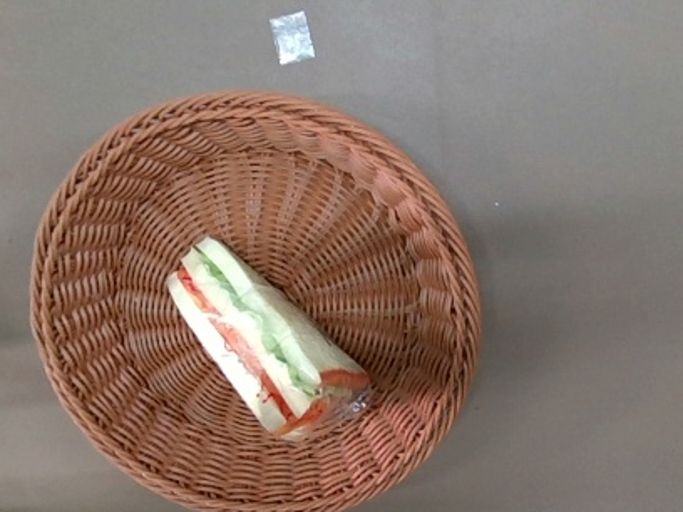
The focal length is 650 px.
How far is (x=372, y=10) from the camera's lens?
0.433m

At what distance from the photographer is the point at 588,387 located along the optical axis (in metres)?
0.468

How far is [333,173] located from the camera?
44.4cm

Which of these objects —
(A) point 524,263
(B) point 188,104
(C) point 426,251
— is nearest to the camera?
(B) point 188,104

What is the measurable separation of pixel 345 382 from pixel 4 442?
309 mm

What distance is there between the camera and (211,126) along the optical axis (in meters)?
0.413

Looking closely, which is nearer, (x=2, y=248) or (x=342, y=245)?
(x=342, y=245)

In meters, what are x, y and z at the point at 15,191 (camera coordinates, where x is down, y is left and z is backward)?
(-0.046, 0.235, -0.485)

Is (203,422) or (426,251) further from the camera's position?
(203,422)

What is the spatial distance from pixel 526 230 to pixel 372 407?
0.171 meters

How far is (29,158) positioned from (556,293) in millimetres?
389

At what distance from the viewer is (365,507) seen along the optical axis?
0.507 m

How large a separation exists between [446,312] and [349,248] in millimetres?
81

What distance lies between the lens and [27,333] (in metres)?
0.507

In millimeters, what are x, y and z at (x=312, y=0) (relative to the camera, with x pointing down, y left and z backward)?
(-167, 19, -437)

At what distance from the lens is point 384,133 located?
0.448 meters

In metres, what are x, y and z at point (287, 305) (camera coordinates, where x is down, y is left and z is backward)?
(0.032, 0.034, -0.416)

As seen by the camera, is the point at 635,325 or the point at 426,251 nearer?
the point at 426,251

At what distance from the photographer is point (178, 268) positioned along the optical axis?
456 mm

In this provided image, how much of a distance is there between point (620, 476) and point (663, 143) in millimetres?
251

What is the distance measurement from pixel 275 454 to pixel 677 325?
12.22 inches

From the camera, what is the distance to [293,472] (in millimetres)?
473

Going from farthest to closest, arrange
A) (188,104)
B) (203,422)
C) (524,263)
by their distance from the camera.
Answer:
(203,422) > (524,263) > (188,104)
